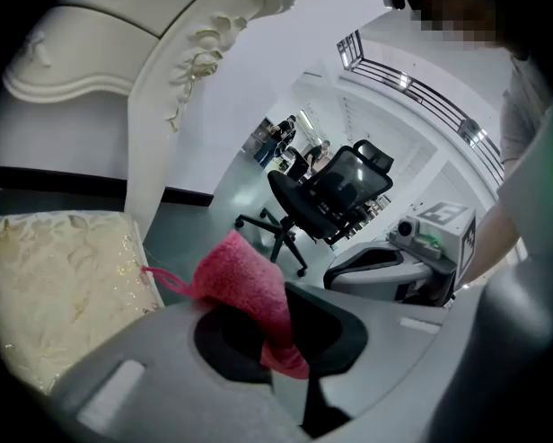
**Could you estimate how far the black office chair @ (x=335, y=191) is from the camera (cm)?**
Approx. 100 cm.

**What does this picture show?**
A gripper is holding a piece of cloth in a bright indoor space, with ornate pale furniture on the left, an office chair further back and a person on the right.

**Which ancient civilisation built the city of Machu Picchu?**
The Inca

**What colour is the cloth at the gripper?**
The cloth is pinkish red.

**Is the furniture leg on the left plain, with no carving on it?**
No, the furniture leg has carved floral decoration on it.

